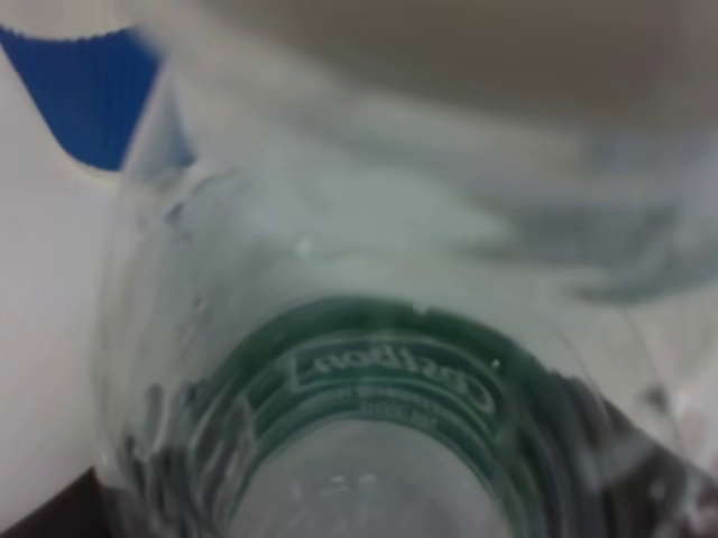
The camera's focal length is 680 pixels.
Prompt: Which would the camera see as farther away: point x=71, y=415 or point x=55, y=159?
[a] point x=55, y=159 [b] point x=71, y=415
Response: [a]

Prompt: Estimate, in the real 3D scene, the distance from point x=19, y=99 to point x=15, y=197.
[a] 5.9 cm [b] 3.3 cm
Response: [a]

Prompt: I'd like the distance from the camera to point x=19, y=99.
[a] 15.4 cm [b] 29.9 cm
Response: [b]

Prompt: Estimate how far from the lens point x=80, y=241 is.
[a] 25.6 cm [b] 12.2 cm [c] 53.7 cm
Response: [a]

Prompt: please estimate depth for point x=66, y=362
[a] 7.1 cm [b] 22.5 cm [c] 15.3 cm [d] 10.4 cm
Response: [b]

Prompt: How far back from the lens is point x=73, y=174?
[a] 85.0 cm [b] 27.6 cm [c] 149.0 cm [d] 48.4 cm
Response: [b]

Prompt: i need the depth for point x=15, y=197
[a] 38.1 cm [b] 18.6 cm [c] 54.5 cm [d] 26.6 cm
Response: [d]

